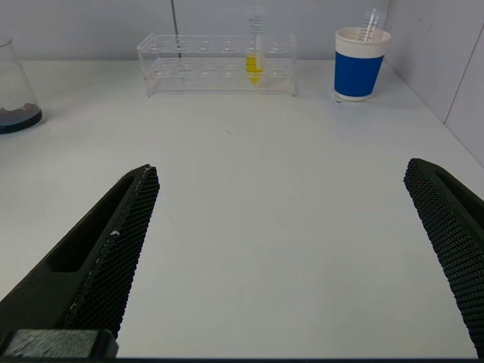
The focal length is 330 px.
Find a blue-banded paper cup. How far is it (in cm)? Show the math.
Position in the image: (360, 53)
Opposite edges: (361, 100), (363, 40)
Apparent size = sqrt((363 - 361)^2 + (100 - 40)^2) = 60 px
Real size: about 8.8 cm
Depth = focal length * real size / apparent size = 330 * 8.8 / 60 = 48.4 cm
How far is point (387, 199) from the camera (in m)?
0.326
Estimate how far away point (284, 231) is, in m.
0.294
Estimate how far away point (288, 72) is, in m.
0.545
